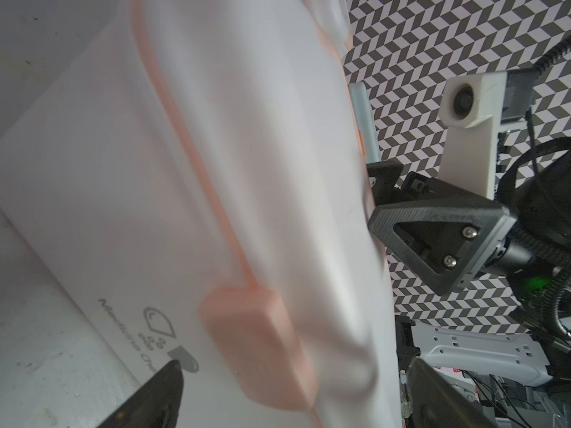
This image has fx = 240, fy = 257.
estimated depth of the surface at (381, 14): 23.5 in
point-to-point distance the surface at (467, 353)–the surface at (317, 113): 17.2 in
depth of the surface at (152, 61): 2.3 in
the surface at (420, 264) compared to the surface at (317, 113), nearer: The surface at (317, 113)
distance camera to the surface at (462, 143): 7.3 in
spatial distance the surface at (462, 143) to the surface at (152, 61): 8.2 in
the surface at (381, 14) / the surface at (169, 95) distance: 28.5 in
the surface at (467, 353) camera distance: 13.9 in
